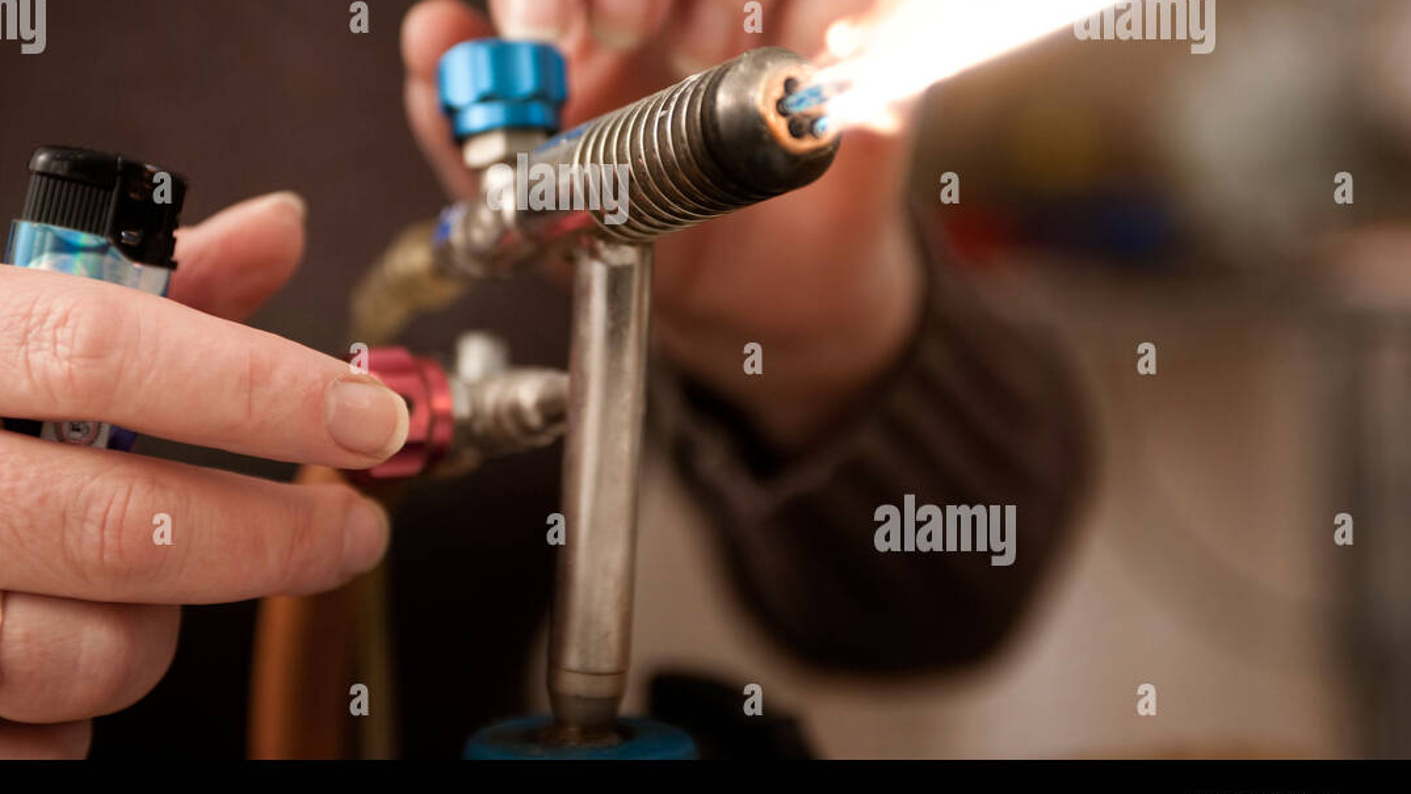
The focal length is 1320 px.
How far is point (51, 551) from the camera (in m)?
0.207
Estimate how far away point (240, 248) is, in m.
0.252
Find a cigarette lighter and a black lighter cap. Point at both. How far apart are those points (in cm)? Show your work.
Cigarette lighter: pixel (96, 243), depth ≈ 20.1 cm
Black lighter cap: pixel (106, 200), depth ≈ 19.8 cm
Offset across the image ≈ 0.7 cm
Depth offset = 20.1 − 19.8 = 0.3 cm
Distance = √(offset across the image² + depth offset²) = √(0.7² + 0.3²) = 0.8 cm
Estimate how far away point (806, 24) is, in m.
0.284
